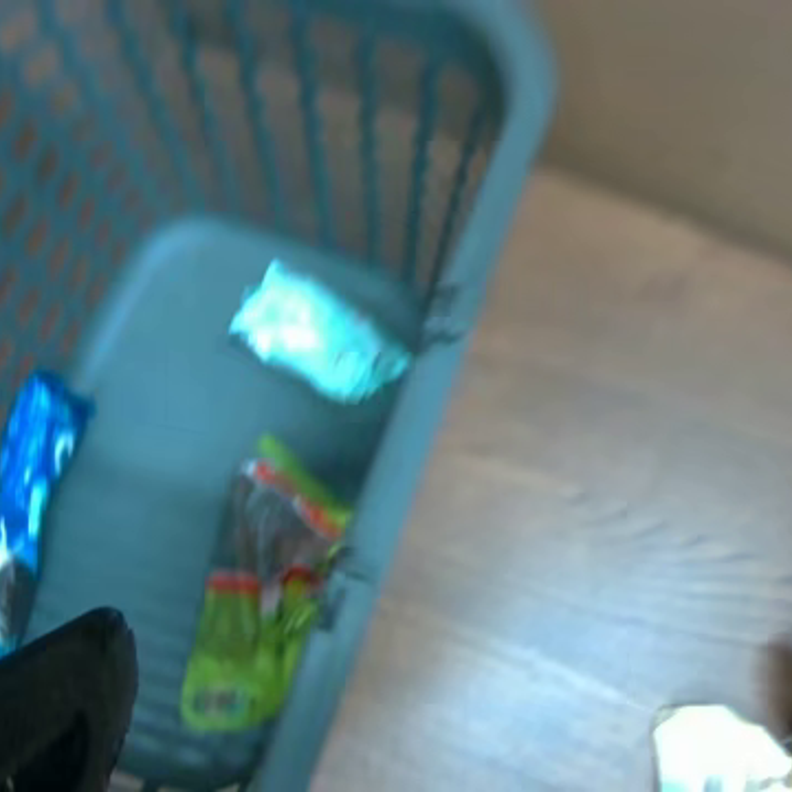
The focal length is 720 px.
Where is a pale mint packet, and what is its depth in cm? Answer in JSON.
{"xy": [302, 328], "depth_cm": 48.3}
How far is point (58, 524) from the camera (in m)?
0.463
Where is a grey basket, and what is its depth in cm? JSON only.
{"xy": [62, 157], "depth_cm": 42.2}
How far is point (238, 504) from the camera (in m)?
0.431
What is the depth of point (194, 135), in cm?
45.2
